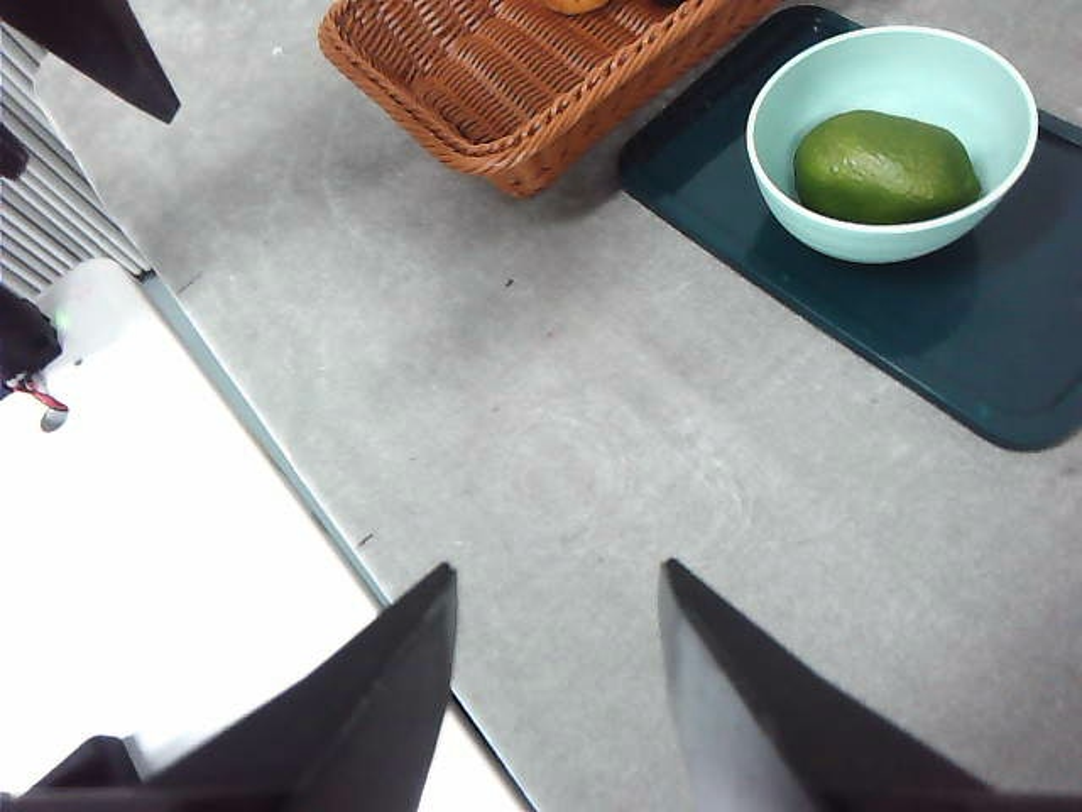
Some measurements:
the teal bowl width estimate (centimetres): 11.9
